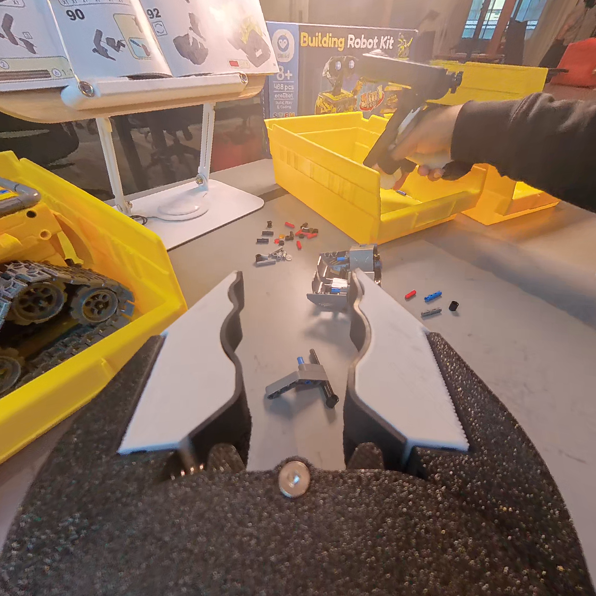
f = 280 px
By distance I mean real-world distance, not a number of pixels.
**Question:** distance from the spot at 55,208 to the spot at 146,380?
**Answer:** They're about 31.5 cm apart.

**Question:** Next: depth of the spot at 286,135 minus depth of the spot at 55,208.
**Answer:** It's 14.4 cm farther away.

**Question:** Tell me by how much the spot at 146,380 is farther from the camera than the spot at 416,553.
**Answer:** 3.4 cm behind.

